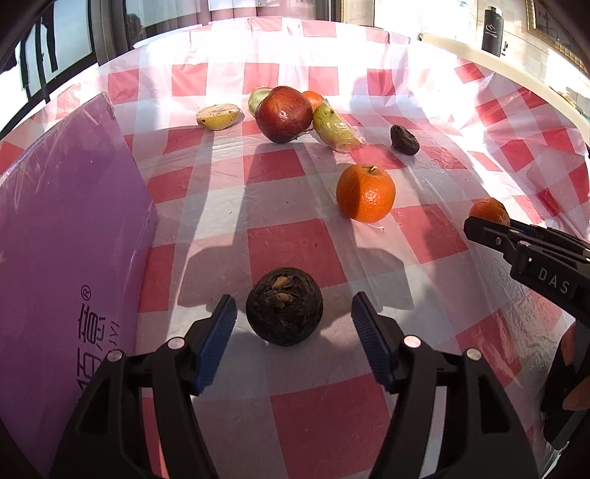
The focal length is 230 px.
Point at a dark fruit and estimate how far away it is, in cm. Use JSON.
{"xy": [285, 303], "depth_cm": 10.1}
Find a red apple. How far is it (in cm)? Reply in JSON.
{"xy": [285, 114], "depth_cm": 20.2}
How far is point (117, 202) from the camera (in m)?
0.106
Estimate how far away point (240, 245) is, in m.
0.154
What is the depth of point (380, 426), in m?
0.080
